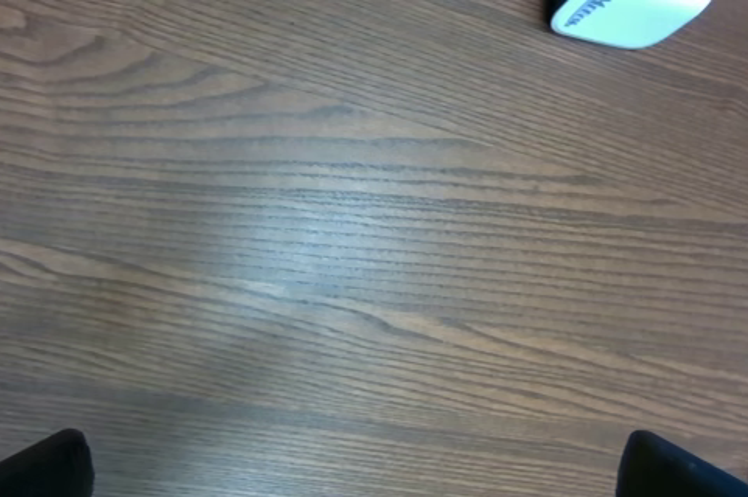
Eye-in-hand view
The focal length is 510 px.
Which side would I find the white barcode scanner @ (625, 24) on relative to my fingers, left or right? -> right
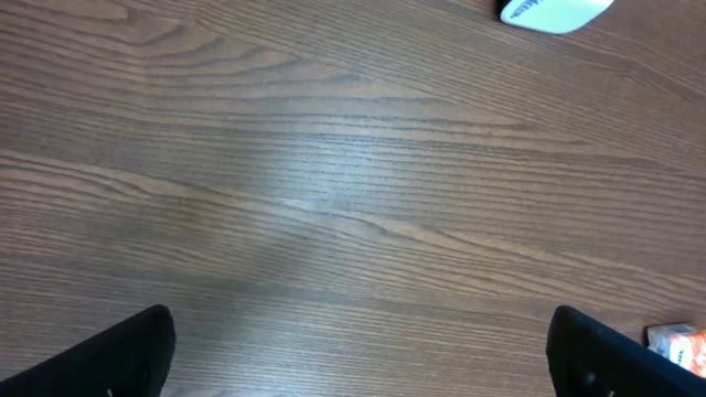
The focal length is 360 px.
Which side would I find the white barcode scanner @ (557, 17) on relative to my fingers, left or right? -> right
